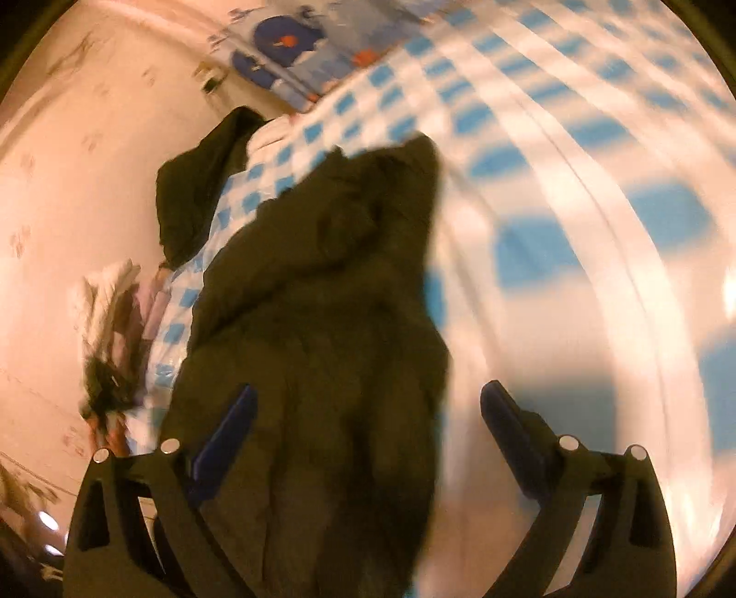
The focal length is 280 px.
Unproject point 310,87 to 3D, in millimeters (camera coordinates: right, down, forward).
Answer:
(-198, -737, 725)

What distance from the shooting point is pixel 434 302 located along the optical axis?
206 millimetres

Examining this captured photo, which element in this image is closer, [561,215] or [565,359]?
[565,359]

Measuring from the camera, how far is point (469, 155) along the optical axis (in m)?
0.247

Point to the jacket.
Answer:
(322, 313)

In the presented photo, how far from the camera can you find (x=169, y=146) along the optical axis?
85.7 cm

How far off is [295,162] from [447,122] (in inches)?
17.38

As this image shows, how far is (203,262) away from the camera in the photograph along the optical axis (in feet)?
2.232

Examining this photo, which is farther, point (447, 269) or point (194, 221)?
point (194, 221)

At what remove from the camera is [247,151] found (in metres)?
0.741

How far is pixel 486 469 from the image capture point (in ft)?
0.397

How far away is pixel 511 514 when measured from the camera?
0.324 ft

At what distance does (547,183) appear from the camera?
168 mm

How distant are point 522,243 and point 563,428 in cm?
12.1

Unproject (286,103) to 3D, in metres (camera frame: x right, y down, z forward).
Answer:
(-0.296, -0.727, 0.789)

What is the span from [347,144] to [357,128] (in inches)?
1.62

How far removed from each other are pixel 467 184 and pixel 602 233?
13.9 cm

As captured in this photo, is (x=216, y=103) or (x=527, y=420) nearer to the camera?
(x=527, y=420)
